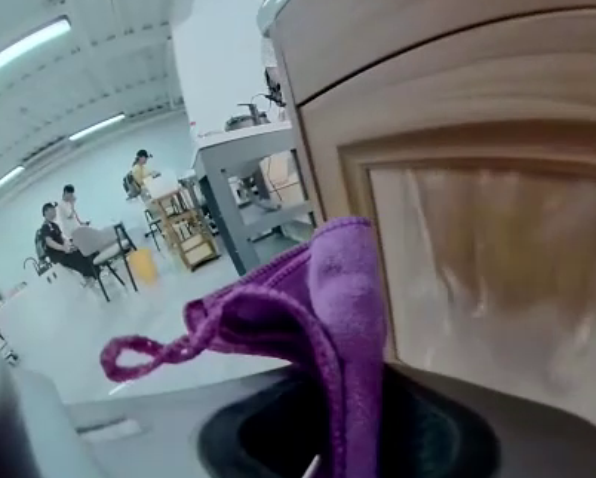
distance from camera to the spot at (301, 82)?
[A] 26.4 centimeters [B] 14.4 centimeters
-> [B]
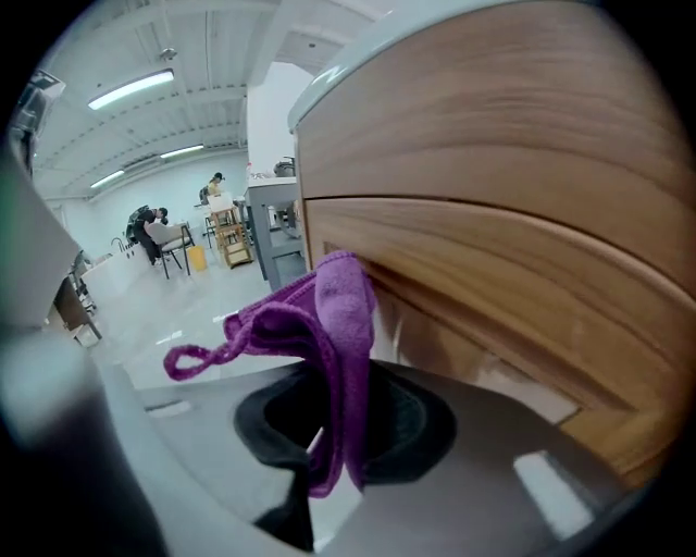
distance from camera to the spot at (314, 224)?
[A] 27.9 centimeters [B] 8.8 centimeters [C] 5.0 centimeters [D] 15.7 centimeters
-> [D]
